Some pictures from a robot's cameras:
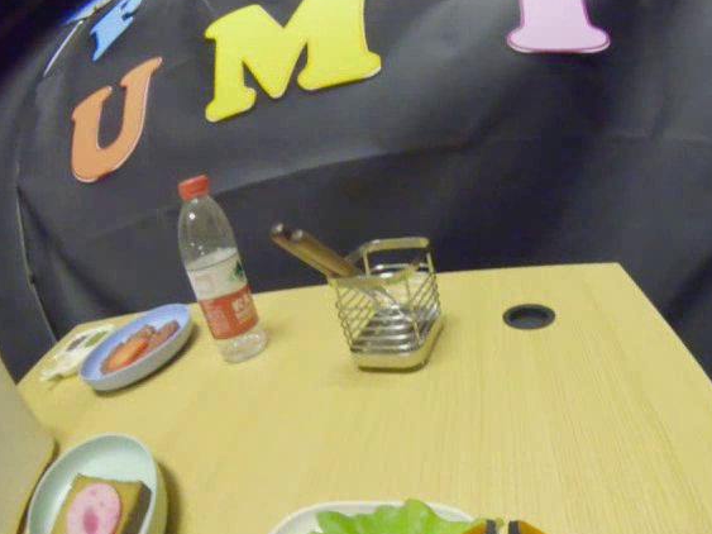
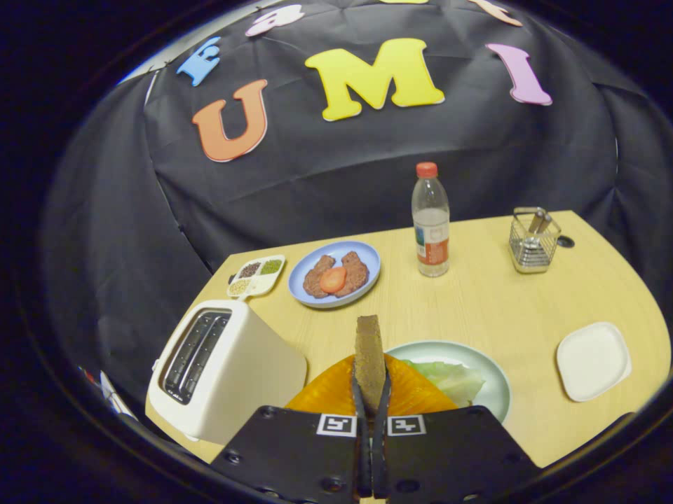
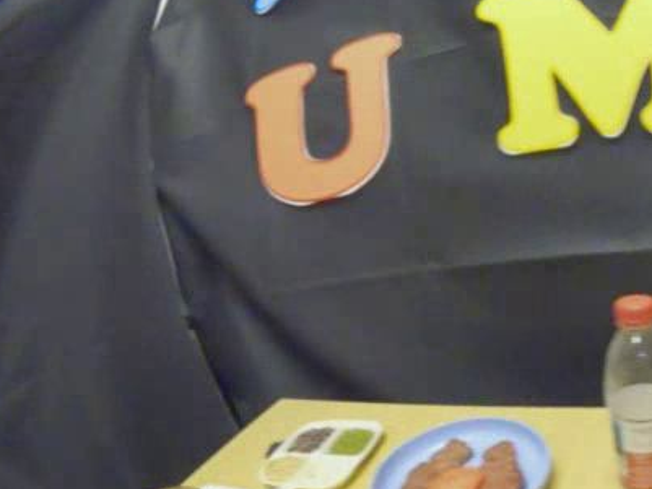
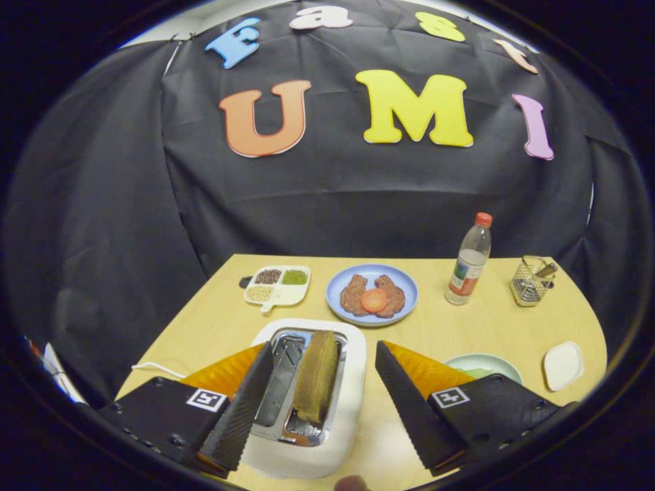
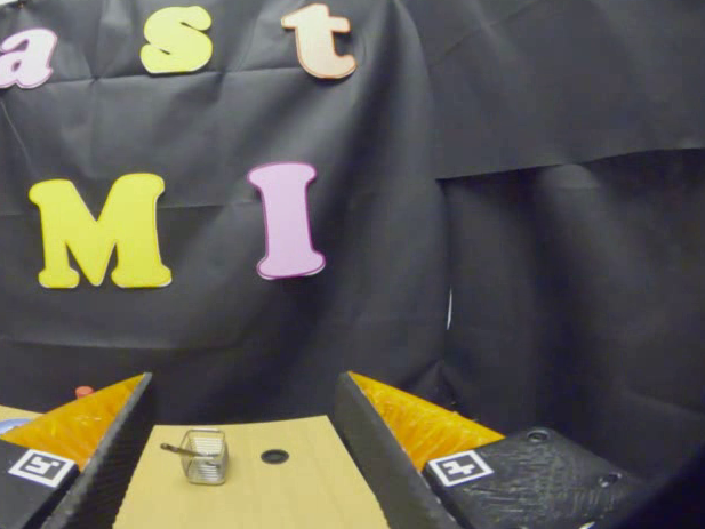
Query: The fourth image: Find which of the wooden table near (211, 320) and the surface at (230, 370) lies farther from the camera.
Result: The wooden table near (211, 320)
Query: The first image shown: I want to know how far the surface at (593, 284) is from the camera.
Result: 447 mm
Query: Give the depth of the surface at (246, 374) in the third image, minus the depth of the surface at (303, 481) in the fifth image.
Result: 522 mm
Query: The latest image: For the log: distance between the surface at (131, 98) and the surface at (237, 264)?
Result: 545 mm
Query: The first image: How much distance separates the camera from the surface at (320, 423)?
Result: 318 mm
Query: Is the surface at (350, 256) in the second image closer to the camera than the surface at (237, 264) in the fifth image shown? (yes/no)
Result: Yes
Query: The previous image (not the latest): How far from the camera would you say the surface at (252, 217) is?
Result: 744 mm
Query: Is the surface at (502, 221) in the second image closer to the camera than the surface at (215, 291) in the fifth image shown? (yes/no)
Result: Yes
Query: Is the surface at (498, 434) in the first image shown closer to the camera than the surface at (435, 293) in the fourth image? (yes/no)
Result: Yes
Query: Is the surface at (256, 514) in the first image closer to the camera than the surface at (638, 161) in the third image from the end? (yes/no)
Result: Yes
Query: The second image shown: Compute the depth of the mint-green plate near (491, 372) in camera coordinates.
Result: 184 mm
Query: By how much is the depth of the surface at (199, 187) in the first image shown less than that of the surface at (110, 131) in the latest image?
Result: 268 mm
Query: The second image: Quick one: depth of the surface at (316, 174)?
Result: 669 mm
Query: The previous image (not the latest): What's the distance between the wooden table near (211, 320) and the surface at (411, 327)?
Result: 454 mm
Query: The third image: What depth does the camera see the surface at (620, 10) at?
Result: 592 mm
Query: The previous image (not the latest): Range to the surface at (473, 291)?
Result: 456 mm
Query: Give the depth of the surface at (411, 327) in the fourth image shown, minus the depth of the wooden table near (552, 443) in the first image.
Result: 171 mm
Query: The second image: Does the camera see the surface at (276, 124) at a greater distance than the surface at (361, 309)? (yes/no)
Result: Yes
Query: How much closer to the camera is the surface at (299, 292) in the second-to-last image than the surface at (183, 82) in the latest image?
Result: 213 mm
